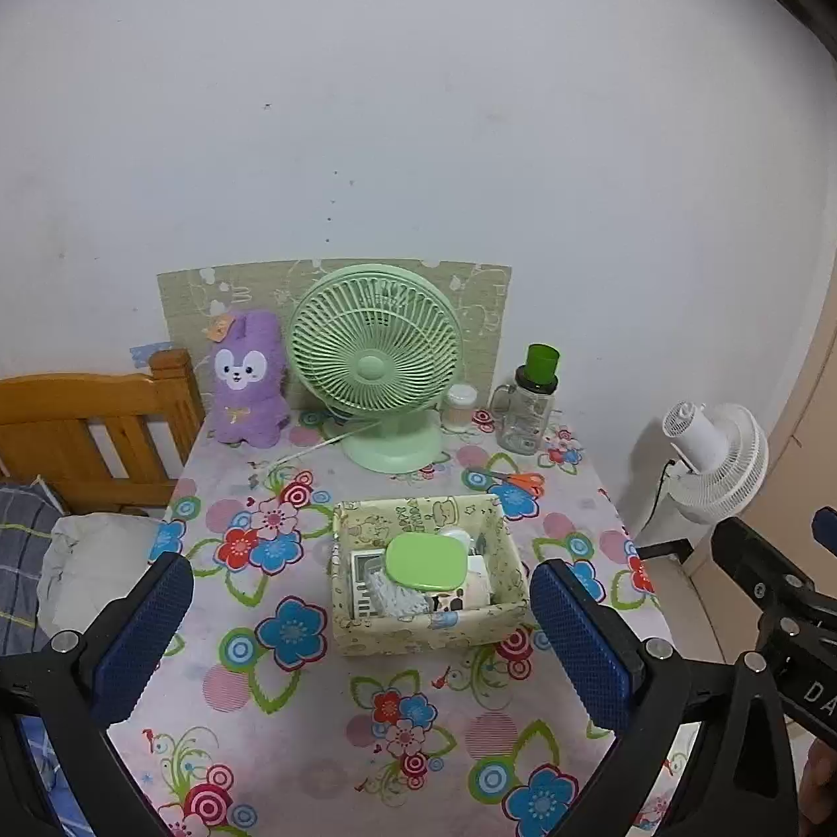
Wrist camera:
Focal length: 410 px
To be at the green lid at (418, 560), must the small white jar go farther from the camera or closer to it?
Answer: closer
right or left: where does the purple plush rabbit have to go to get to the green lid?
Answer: right
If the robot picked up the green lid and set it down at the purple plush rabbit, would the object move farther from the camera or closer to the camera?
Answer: farther
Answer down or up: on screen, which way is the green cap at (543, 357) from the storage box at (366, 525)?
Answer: up
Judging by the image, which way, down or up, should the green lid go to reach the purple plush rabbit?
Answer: up
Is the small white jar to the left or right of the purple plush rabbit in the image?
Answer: right
